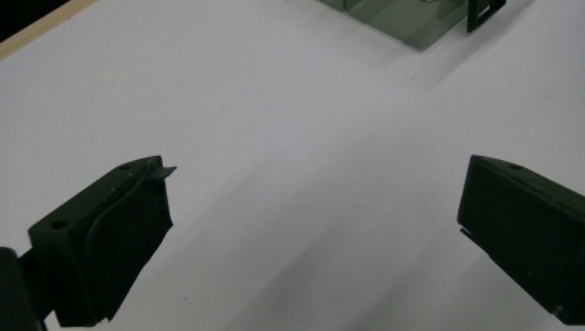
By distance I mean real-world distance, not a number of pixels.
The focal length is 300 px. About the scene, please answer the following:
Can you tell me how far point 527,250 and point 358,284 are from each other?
0.216 feet

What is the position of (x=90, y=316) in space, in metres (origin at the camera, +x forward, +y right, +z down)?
(0.061, -0.041, 0.031)

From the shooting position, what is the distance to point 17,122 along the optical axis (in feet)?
0.74

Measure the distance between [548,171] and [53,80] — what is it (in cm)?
33.6

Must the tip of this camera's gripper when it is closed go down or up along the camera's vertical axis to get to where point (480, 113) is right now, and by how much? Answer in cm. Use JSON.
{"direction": "up", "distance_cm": 2.7}

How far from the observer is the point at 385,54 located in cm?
17.9

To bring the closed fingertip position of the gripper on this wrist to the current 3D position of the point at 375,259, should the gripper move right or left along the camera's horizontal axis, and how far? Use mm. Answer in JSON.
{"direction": "right", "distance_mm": 25}

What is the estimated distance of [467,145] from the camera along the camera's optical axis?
0.459ft

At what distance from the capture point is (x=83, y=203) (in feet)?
0.21

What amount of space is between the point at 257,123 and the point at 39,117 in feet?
0.58

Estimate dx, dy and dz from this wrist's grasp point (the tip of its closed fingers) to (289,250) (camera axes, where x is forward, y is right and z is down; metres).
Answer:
(0.024, -0.011, 0.036)

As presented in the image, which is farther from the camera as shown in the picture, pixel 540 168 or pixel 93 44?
pixel 93 44

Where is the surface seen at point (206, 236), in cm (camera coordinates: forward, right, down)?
(14.7, -4.2, 3.5)

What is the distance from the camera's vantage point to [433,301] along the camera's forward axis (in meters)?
0.11

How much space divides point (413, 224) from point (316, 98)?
0.286 ft

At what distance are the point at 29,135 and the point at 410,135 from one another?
25.8 centimetres

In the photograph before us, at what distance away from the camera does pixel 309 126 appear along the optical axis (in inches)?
6.52

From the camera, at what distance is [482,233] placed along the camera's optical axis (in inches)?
3.24

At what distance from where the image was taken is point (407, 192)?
0.14 meters

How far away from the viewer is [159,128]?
19.1 cm

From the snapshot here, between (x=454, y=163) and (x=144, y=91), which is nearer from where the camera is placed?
(x=454, y=163)

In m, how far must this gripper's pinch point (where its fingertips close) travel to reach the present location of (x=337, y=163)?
0.04

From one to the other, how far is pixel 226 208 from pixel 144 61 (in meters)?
0.15

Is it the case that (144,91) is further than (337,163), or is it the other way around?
(144,91)

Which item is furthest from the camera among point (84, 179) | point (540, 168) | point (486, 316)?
point (84, 179)

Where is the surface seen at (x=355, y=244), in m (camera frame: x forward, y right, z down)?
(0.130, 0.027, 0.034)

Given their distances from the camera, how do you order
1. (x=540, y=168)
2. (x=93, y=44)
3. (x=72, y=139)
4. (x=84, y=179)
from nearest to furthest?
(x=540, y=168), (x=84, y=179), (x=72, y=139), (x=93, y=44)
